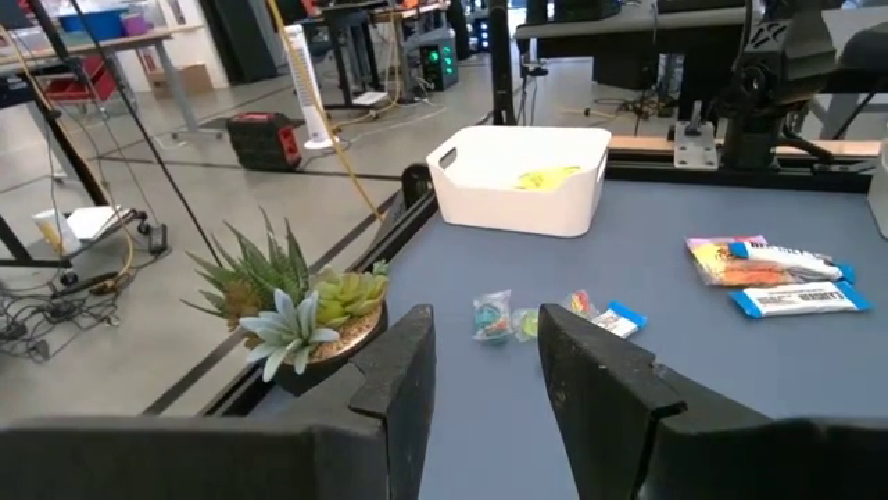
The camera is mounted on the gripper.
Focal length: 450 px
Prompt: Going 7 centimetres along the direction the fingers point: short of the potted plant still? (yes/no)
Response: yes

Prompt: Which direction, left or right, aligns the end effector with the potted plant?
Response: left

